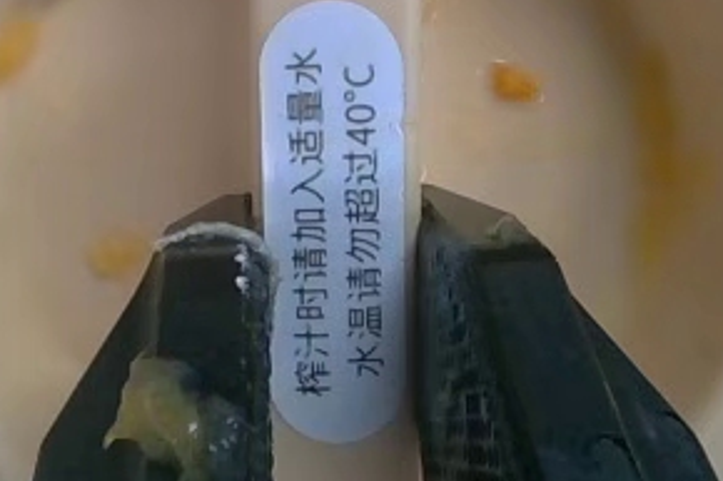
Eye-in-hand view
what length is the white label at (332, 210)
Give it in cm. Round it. It measures roughly 4 cm.
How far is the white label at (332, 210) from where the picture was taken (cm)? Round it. Looks like 9 cm.
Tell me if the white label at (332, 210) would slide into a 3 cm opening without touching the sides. yes
